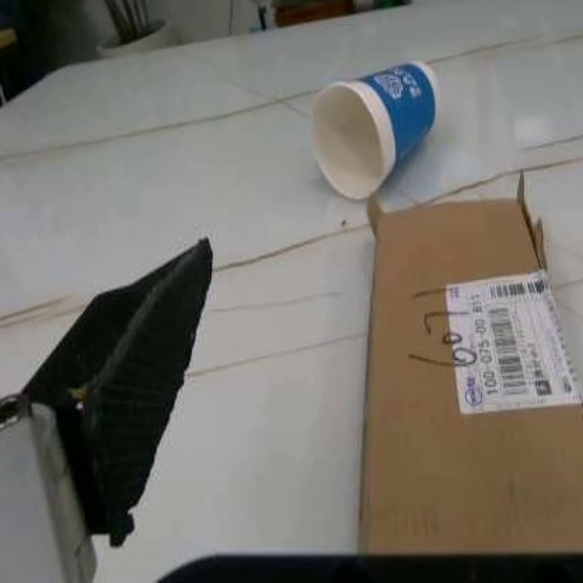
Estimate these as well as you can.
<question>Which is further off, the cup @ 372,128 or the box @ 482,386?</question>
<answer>The cup is further.</answer>
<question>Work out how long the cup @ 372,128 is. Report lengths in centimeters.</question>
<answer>Estimated 11.8 cm.</answer>
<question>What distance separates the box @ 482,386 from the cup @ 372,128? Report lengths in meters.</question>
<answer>~0.230 m</answer>
